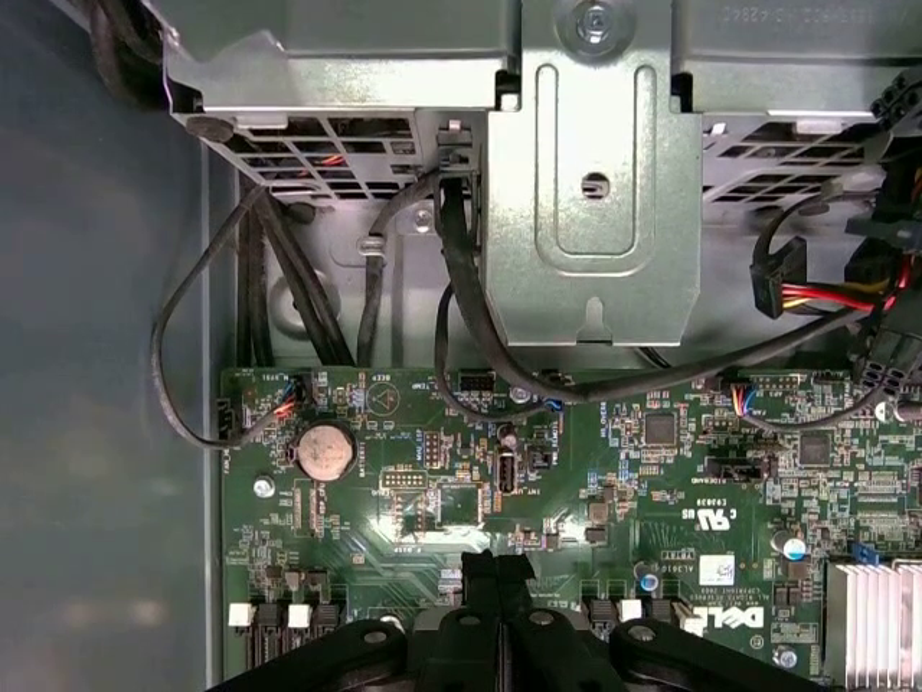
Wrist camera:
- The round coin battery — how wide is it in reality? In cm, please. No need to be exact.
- 2 cm.
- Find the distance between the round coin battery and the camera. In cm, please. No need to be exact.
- 20 cm.
